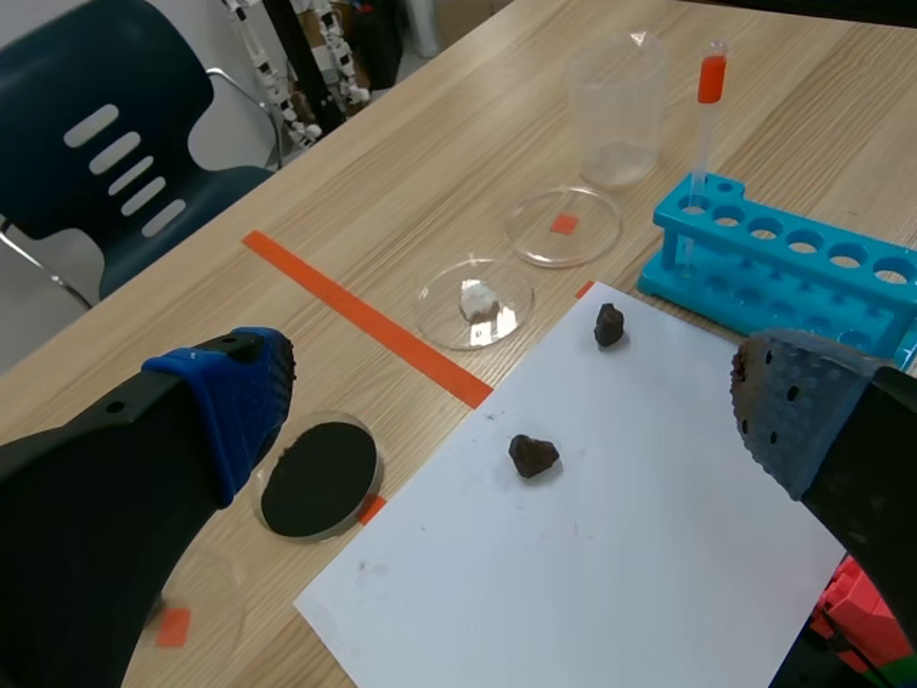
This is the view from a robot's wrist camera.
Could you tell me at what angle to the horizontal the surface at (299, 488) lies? 2°
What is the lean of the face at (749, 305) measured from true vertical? 82°
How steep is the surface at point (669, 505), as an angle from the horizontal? 0°
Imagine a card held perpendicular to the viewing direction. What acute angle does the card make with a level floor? 40°
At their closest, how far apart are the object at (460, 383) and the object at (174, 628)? 206mm
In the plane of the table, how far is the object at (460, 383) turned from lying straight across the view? 44°
